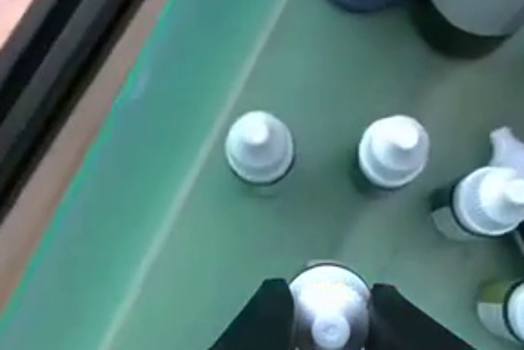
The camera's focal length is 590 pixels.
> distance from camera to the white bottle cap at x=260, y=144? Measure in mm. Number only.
143
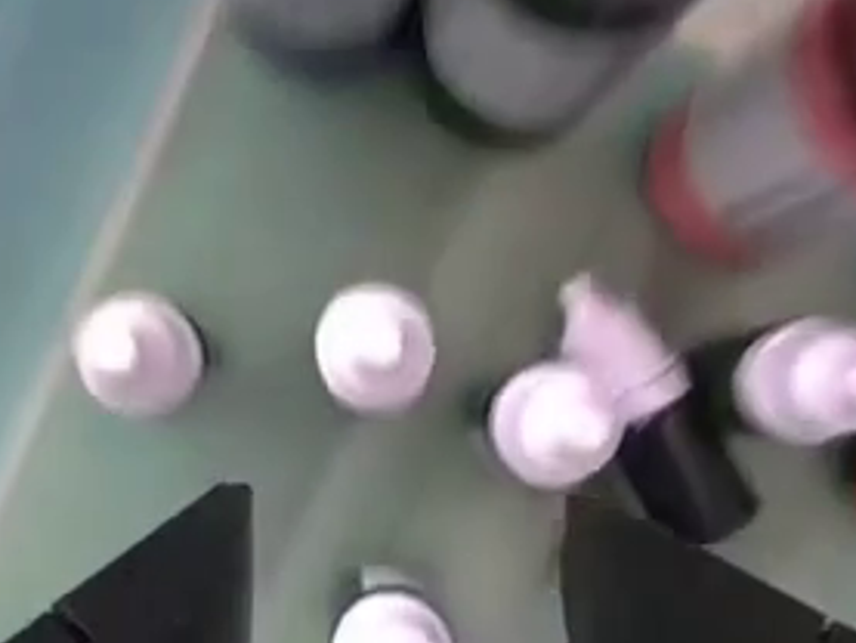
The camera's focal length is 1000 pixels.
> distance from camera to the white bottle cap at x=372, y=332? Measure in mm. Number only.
138
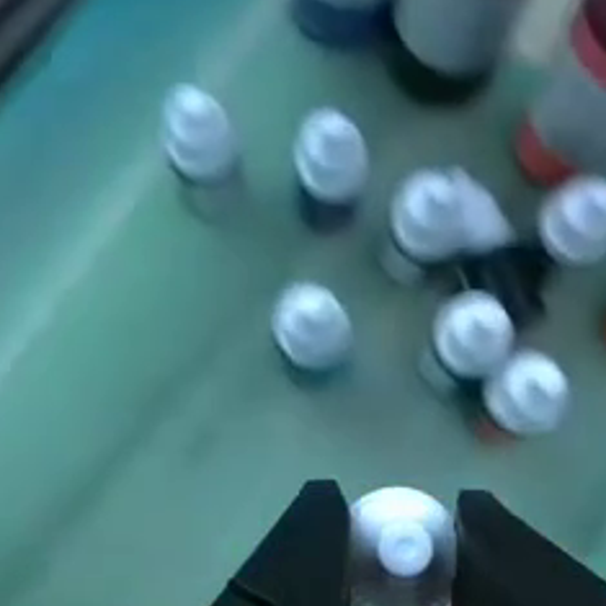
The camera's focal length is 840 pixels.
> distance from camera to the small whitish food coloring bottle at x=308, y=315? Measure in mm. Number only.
198
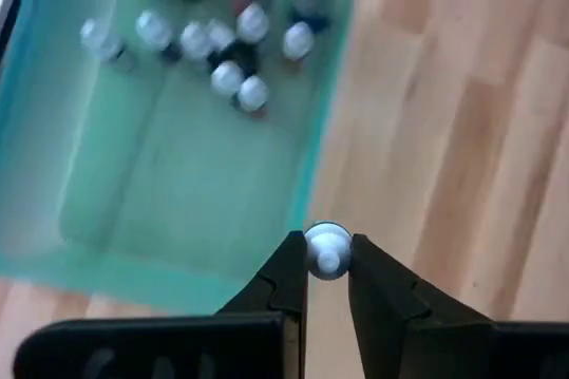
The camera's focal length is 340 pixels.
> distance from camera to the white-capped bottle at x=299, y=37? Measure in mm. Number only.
222
